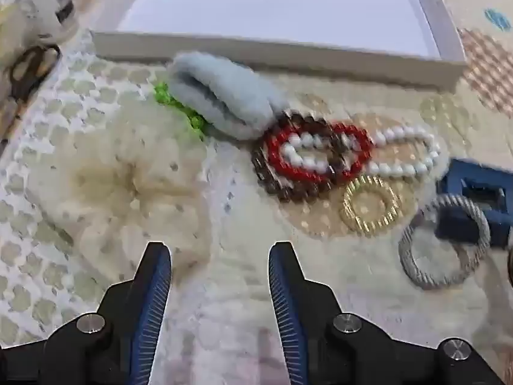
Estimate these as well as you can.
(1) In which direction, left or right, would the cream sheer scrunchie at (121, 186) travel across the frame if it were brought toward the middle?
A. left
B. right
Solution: B
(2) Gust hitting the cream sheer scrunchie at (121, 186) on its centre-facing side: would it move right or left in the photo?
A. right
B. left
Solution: B
